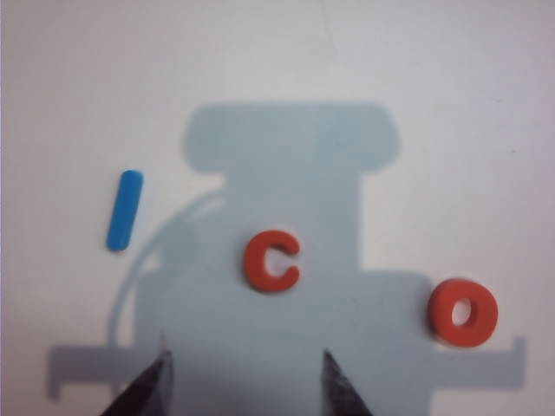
Query: i need the depth for point 334,77
Measure in cm.
Result: 15.7
Query: please estimate depth for point 501,70
Measure in cm.
Result: 15.6
Query: Estimate the camera's range to point 374,345. Measure in cm.
Result: 15.1
Query: From where this photo was taken, how far away is point 205,144 in cm?
Result: 15.7
Query: From this vantage point, how far off is point 296,55 in cm?
Result: 15.8
